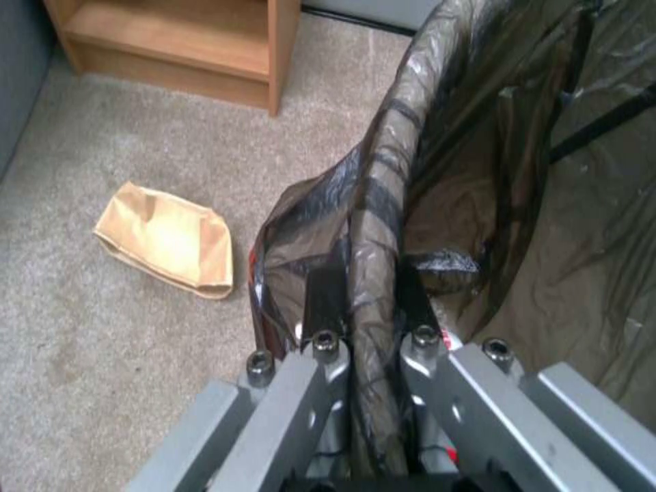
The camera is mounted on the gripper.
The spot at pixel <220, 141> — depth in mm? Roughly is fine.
602 mm
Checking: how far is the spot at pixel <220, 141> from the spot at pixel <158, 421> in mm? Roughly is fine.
360 mm
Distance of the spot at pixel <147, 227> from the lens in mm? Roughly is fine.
443 mm
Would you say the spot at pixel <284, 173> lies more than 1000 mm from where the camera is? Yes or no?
no
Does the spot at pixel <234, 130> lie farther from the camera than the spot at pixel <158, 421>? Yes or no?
yes
